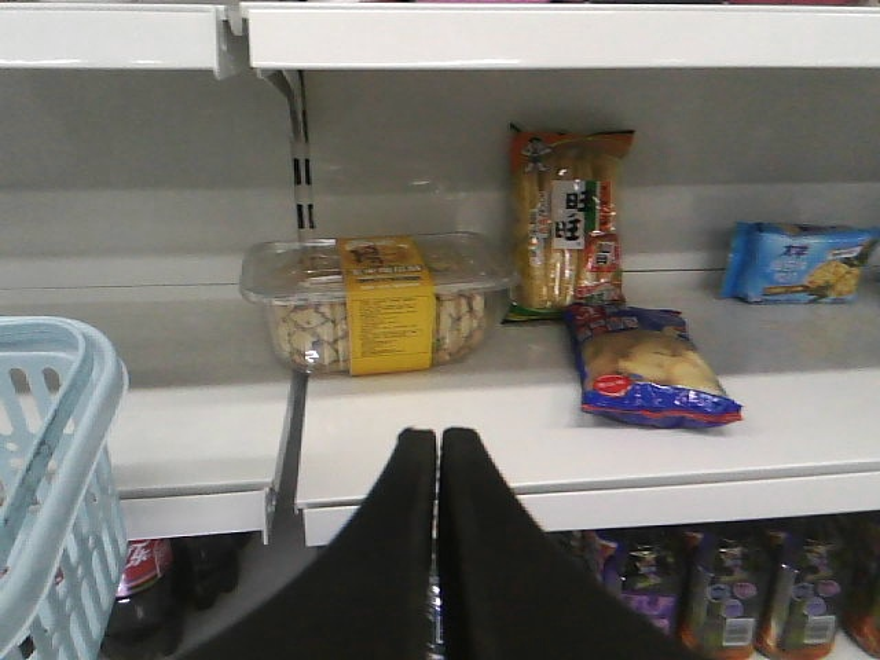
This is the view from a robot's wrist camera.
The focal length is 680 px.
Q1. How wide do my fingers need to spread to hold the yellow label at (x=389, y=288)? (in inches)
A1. 2.9

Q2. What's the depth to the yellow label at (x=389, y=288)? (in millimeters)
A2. 562

